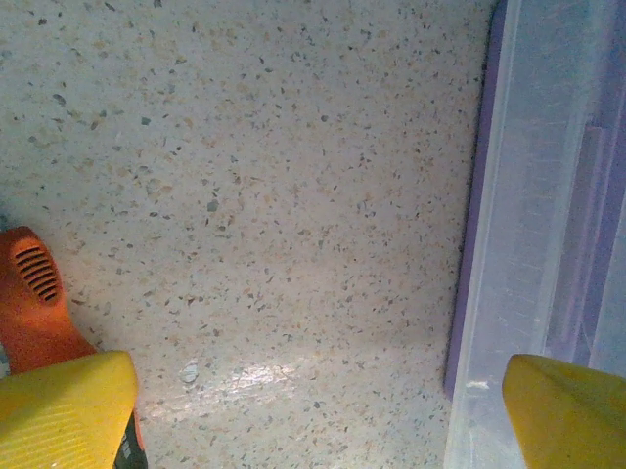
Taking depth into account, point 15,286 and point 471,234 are 21 cm apart.
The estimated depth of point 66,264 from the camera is 13 cm.
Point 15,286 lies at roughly 11 cm from the camera.
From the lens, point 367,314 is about 20 cm away.
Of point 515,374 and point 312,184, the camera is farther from point 312,184.
